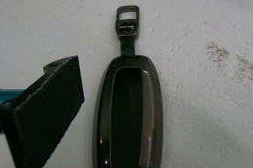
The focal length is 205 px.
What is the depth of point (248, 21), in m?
0.18
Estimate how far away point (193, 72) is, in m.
0.15
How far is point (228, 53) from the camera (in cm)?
16.3
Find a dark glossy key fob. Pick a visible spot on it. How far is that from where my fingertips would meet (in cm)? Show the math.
Where the fingertips would meet: pixel (172, 71), depth ≈ 11.2 cm
Dark glossy key fob: pixel (128, 106), depth ≈ 12.6 cm
Forward = object depth - fingertip depth = 12.6 - 11.2 = 1.4 cm
Right of the fingertips ≈ -2.6 cm
Down from the fingertips ≈ 2.3 cm
Distance = sqrt(forward^2 + right^2 + down^2) = sqrt(1.4^2 + (-2.6)^2 + 2.3^2) = 3.7 cm
